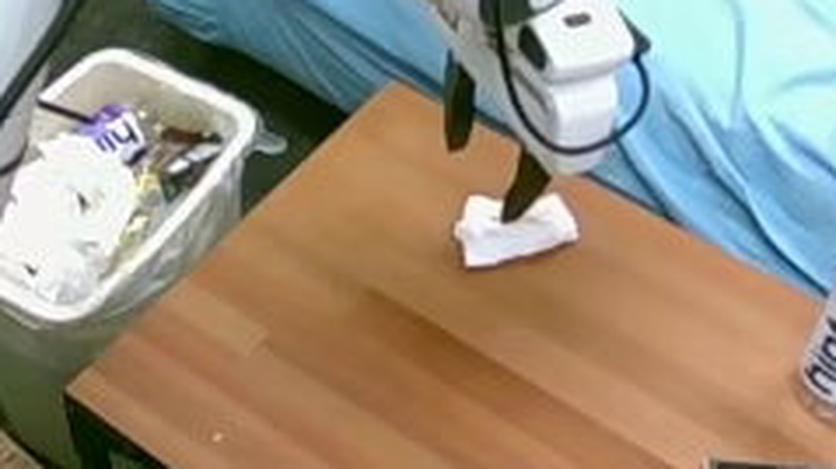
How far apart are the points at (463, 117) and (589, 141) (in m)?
0.165
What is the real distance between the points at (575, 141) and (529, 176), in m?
0.081
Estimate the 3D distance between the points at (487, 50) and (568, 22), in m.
0.101
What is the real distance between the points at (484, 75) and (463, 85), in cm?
5.4
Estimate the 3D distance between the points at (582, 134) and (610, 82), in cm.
4.0
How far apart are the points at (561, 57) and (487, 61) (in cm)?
11.4
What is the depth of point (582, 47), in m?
0.898
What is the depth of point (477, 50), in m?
1.014
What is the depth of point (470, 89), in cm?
106.3
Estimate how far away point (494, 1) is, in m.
0.811
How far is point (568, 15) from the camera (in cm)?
91.1
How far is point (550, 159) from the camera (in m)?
0.943
